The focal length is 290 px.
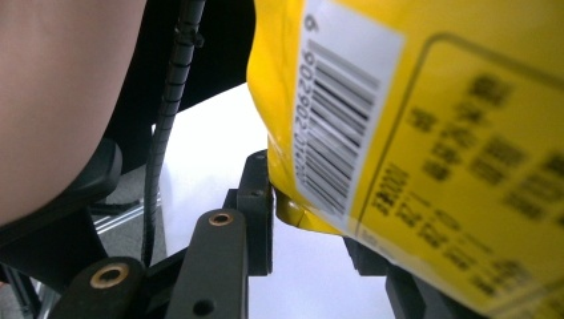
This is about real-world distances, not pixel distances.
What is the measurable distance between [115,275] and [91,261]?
0.319m

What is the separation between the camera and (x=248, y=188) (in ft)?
0.297

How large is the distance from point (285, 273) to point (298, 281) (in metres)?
0.012

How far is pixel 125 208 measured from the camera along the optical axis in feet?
4.066

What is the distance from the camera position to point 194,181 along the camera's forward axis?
30.8 centimetres

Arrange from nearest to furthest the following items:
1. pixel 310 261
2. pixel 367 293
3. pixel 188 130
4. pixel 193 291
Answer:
1. pixel 193 291
2. pixel 367 293
3. pixel 310 261
4. pixel 188 130

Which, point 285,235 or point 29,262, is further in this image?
point 29,262

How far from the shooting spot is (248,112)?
365 millimetres

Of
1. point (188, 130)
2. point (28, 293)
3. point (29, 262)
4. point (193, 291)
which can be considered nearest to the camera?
point (193, 291)

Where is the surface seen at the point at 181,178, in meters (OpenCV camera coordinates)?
(-0.109, 0.022, 0.317)

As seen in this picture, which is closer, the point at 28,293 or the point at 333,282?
the point at 333,282

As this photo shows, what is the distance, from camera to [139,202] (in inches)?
49.11

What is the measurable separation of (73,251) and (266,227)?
307 mm

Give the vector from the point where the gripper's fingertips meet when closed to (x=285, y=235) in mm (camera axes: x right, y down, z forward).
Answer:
(-6, 57, 126)

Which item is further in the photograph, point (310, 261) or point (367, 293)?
point (310, 261)

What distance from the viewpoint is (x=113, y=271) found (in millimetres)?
63

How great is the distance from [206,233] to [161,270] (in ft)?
0.048

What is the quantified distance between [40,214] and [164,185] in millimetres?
110

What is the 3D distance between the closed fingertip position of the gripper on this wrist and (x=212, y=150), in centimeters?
24.0

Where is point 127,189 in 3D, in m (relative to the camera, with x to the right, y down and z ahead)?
(-0.692, 0.136, 1.291)

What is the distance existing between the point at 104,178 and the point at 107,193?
0.014m

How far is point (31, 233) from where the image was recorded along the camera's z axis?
25.9 centimetres

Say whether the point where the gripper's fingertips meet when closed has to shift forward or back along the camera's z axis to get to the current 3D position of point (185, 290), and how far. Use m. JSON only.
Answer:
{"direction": "back", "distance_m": 0.057}

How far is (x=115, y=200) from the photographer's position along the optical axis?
1.273 m

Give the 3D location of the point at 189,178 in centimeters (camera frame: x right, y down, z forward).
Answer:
(-10.0, 2.1, 31.3)

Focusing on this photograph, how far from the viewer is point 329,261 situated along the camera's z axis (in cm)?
21.3

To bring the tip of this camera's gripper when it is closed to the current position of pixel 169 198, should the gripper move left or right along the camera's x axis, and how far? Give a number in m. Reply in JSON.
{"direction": "left", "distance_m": 0.125}
